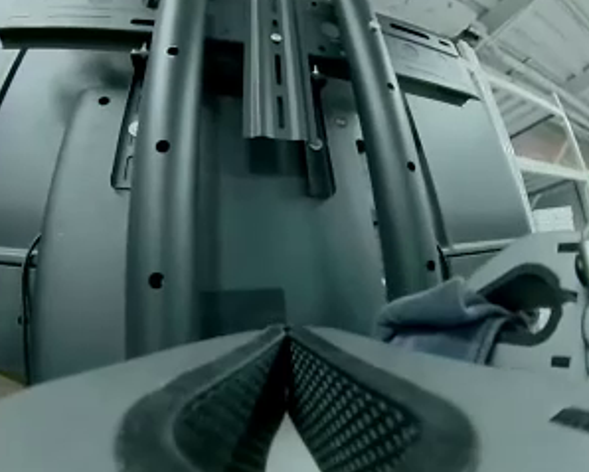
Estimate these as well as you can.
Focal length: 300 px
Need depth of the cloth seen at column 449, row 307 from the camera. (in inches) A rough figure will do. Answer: Measured from the camera, the cloth seen at column 449, row 307 is 7 in away.
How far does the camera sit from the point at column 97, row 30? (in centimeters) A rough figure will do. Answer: Seen from the camera, the point at column 97, row 30 lies at a depth of 23 cm.
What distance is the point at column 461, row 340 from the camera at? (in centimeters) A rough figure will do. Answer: The point at column 461, row 340 sits 17 cm from the camera.
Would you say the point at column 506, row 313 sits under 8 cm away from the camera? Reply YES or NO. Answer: NO
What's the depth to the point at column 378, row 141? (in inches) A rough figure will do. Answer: The camera sees the point at column 378, row 141 at a depth of 11 in.
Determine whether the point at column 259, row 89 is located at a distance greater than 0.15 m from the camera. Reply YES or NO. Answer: YES
